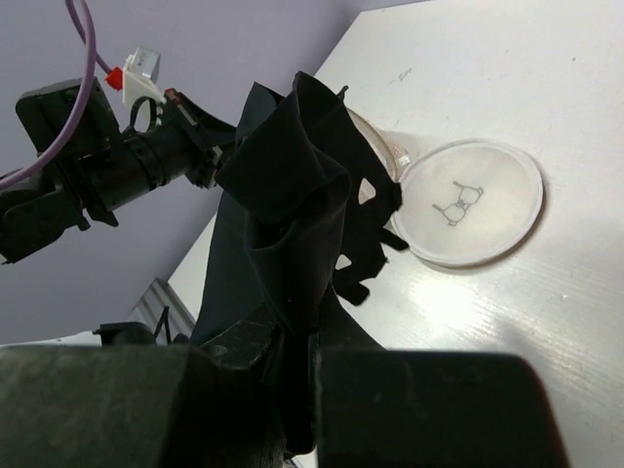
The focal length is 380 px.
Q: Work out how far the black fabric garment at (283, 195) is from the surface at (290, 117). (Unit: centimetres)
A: About 2 cm.
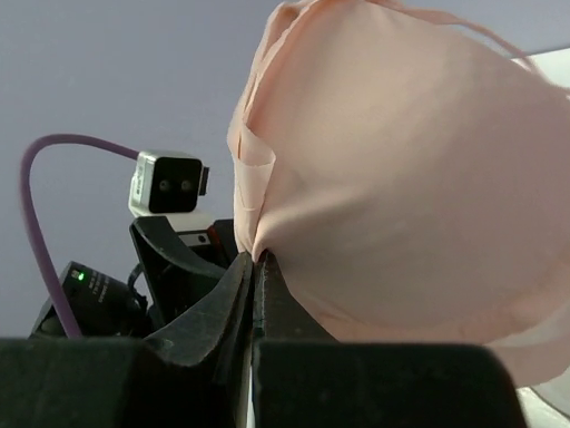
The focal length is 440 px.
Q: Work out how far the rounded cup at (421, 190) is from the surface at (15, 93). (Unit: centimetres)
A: About 69 cm.
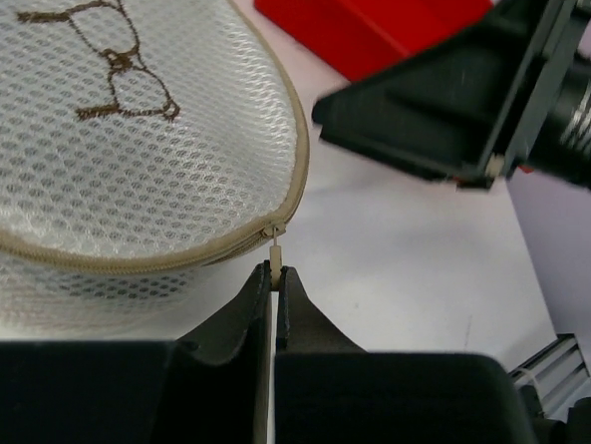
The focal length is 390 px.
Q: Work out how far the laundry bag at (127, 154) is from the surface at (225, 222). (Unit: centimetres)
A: About 4 cm.
